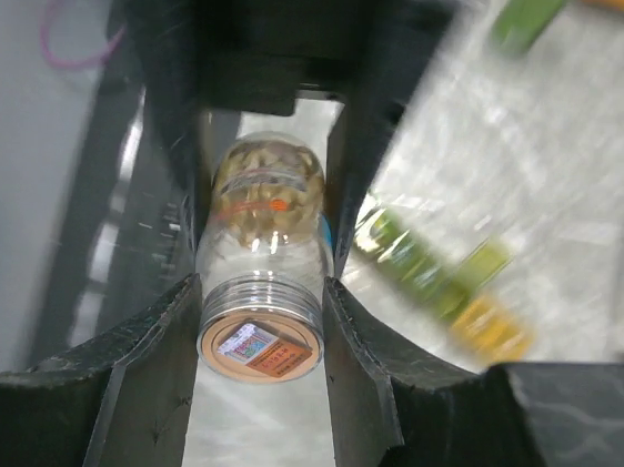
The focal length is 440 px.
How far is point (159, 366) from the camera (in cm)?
9.6
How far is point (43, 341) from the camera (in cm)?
39.2
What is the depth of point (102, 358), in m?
0.081
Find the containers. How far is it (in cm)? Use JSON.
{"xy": [434, 283], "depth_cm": 39.1}
